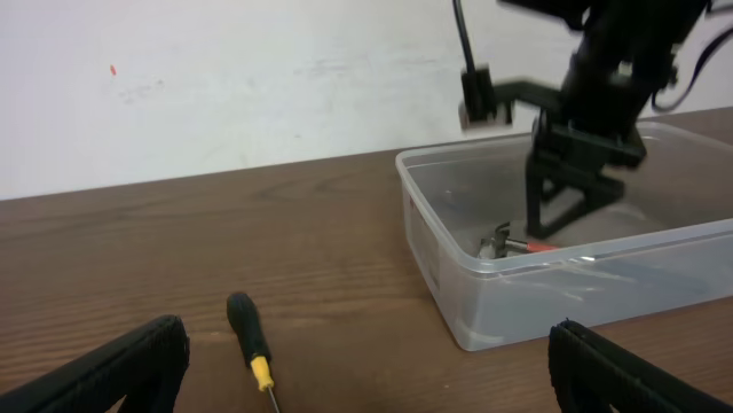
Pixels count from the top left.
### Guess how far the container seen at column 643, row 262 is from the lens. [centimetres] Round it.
26

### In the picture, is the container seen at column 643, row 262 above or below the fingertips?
above

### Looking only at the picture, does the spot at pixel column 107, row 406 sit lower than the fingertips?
yes

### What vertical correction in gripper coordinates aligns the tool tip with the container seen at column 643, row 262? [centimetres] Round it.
down by 8

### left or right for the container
right

